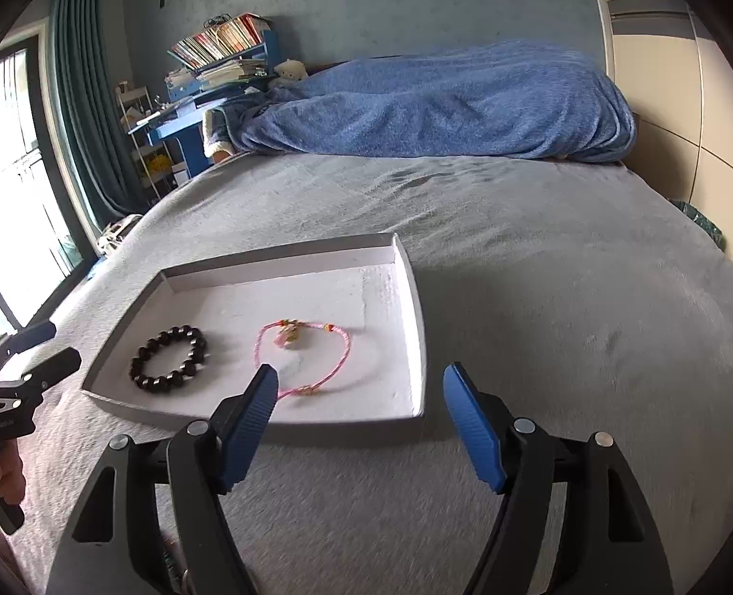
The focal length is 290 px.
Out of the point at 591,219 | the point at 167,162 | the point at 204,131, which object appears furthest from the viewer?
the point at 167,162

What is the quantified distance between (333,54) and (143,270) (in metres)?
1.52

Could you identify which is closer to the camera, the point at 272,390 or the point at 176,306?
the point at 272,390

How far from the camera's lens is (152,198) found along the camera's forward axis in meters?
1.65

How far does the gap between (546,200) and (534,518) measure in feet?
1.63

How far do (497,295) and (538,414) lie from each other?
12.3 cm

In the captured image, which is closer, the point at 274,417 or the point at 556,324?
the point at 274,417

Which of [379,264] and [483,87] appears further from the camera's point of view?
[483,87]

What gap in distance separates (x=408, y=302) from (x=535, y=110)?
72.4cm

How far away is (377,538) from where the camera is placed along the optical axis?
0.12 metres

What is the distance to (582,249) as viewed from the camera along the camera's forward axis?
0.961ft

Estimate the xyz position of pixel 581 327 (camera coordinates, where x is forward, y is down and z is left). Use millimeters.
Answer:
(204, 26, -186)

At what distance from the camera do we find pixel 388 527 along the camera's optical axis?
0.400ft

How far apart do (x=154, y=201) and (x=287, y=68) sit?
134.2 centimetres

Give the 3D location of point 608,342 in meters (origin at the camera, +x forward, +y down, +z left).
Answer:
(0.186, 0.038, -0.206)

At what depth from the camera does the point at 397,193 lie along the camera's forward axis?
45.7cm

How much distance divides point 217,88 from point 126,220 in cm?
99.5

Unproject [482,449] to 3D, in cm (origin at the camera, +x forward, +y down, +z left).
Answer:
(7.3, 4.4, -3.4)

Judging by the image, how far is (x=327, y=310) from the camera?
0.847 ft

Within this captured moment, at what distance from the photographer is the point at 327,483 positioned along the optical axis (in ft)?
0.48

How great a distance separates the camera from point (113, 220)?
1.32 m

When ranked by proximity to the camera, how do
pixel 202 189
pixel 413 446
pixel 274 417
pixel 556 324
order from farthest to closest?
pixel 202 189
pixel 556 324
pixel 274 417
pixel 413 446

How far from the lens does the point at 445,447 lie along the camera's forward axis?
155 millimetres
